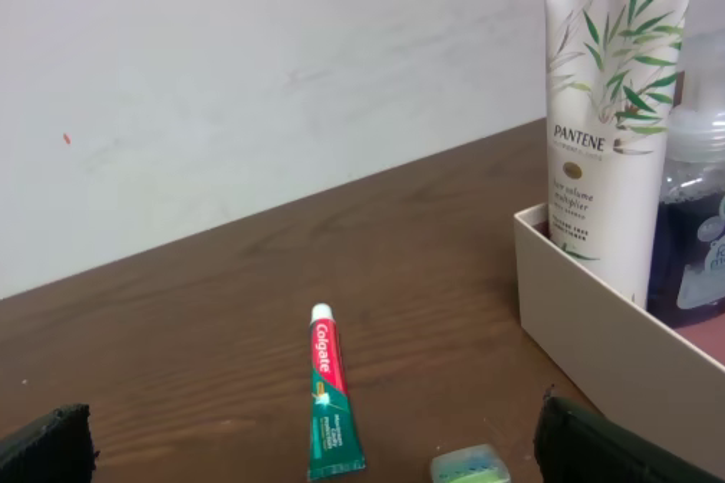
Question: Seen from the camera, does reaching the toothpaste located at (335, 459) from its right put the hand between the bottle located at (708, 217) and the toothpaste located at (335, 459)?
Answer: Yes

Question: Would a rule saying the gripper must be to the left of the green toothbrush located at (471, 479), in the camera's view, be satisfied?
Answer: Yes

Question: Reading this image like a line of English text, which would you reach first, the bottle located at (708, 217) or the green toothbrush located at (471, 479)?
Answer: The green toothbrush

